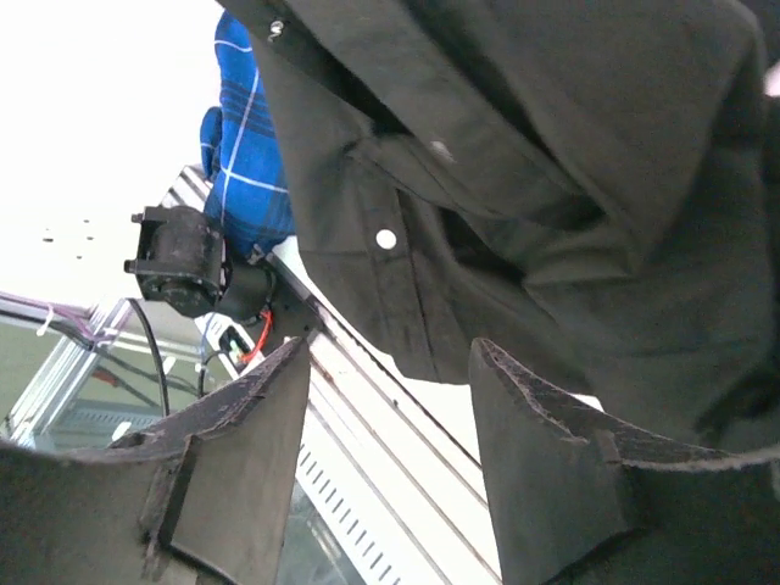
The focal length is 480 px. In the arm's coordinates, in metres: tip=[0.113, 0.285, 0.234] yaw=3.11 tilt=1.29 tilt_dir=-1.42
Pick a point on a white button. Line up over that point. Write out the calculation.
White button: pixel (385, 239)
Where the gripper would land: (560, 411)
Error right in the image ~ -0.069 m
Error up in the image ~ 0.101 m
Image right, in the arm's axes = (cos(yaw), sin(yaw)) = (cos(3.11), sin(3.11)) = (-1.000, 0.032)
Image up, in the arm's axes = (-sin(yaw), cos(yaw)) = (-0.032, -1.000)
Move = error right * image right + error up * image up = -0.069 * (-1.000, 0.032) + 0.101 * (-0.032, -1.000) = (0.066, -0.103) m
Target = tip + move = (0.113, 0.285) + (0.066, -0.103) = (0.179, 0.182) m
Distance to move = sqrt(0.066**2 + (-0.103)**2) = 0.122 m
Lined up already (within 0.02 m)? 0.122 >= 0.02, so no
